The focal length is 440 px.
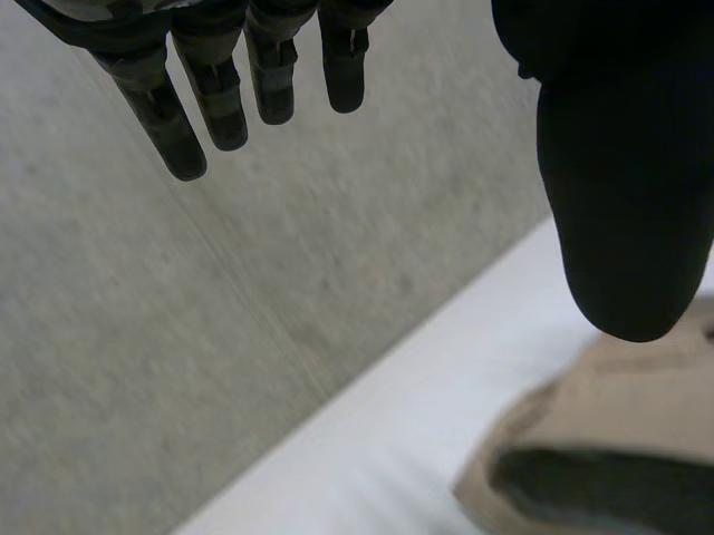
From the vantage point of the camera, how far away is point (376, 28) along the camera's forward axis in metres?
0.732

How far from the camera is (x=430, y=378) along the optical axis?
53.9 centimetres

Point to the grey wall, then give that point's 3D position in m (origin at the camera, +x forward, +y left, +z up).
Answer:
(224, 336), at (0.617, 0.188, -0.092)

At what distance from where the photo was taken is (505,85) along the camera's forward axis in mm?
824

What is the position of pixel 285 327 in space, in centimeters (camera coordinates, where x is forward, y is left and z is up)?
(64.9, 10.8, -8.3)

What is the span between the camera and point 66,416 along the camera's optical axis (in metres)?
0.542

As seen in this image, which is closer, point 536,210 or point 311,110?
point 311,110

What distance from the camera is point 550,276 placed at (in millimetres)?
594

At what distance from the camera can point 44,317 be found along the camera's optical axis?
539 mm

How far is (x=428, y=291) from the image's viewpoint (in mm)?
740

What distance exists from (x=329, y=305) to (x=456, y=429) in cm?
31.1

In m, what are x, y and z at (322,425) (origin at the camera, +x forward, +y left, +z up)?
(0.608, 0.049, -0.214)

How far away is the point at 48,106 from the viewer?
1.813 feet

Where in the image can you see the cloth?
(636, 414)

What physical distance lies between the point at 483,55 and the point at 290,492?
2.587ft

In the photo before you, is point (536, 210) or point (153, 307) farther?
point (536, 210)

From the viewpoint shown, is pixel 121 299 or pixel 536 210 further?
pixel 536 210

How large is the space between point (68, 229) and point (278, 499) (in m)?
0.424

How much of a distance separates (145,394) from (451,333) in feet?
1.387
